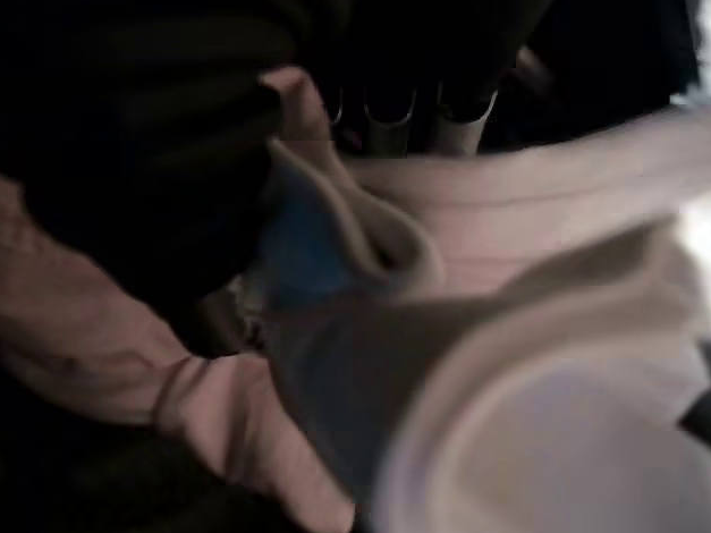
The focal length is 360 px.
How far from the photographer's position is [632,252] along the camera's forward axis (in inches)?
3.04

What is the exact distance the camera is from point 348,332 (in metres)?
0.070

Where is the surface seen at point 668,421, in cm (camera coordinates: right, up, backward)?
(6.4, -3.2, -7.5)

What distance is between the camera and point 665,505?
0.082 m

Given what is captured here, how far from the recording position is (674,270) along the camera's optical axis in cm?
7.7

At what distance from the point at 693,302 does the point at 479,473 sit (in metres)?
0.055

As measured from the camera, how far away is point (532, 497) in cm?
8.1

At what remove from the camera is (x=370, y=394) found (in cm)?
6.3

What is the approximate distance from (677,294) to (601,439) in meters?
0.032

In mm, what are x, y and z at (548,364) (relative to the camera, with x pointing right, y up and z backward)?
(34, -17, -64)

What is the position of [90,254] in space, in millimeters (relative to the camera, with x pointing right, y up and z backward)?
(-57, 3, -75)

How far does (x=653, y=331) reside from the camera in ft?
0.223

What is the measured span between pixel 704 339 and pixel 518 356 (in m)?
0.066

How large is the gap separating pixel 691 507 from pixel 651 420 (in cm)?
1.9

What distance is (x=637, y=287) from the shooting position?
0.234ft

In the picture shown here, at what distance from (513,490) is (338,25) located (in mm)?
101

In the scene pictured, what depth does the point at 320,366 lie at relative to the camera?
7.2 cm
